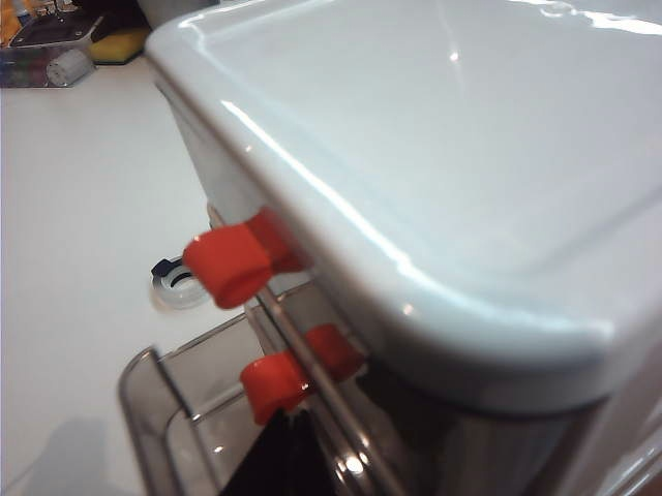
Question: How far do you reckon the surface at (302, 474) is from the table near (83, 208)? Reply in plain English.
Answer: From the surface at (302, 474) to the table near (83, 208) it is 51.1 centimeters.

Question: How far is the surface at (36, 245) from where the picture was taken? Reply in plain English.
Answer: The depth of the surface at (36, 245) is 46.9 centimeters.

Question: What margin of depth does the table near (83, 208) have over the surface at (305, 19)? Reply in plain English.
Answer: Measured from the camera, the table near (83, 208) sits behind the surface at (305, 19) by 39.4 centimeters.

